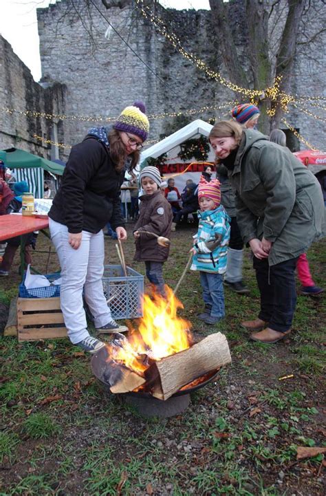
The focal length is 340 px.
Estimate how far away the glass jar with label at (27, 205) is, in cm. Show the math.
Endpoints: (28, 193), (28, 216)
Physical size ≈ 30.4 cm
Size in the image = 216 - 193 = 23 px
Depth = focal length · physical size / size in the image = 340 · 30.4 / 23 = 449.4 cm
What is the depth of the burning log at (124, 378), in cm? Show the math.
Endpoints: (103, 377), (144, 377)
Physical size ≈ 23.9 cm
Size in the image = 144 - 103 = 41 px
Depth = focal length · physical size / size in the image = 340 · 23.9 / 41 = 198.2 cm
